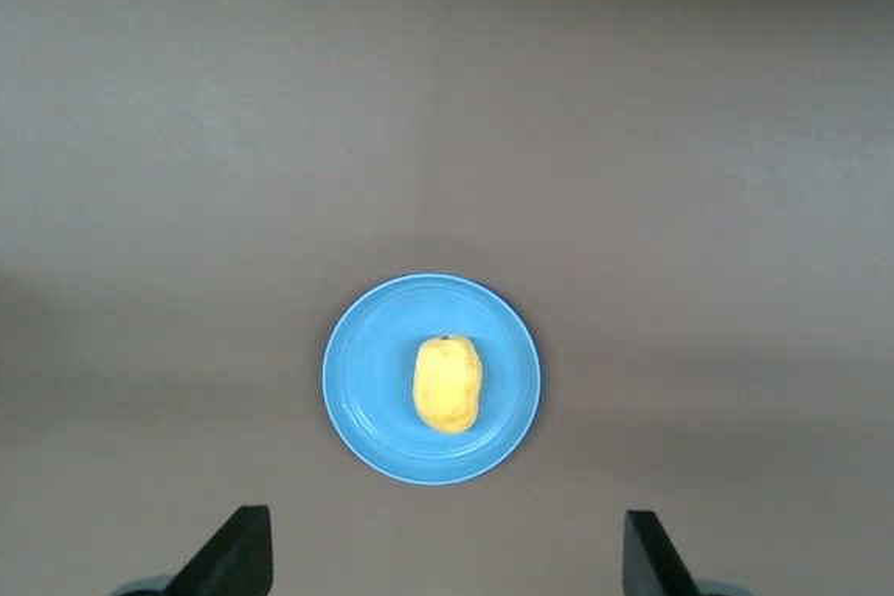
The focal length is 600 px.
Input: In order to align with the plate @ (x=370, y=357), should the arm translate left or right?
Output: Left
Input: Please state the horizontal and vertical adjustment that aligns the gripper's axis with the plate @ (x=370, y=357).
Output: 100 millimetres to the left / 35 millimetres down
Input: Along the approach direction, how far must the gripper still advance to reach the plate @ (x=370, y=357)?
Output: 396 millimetres
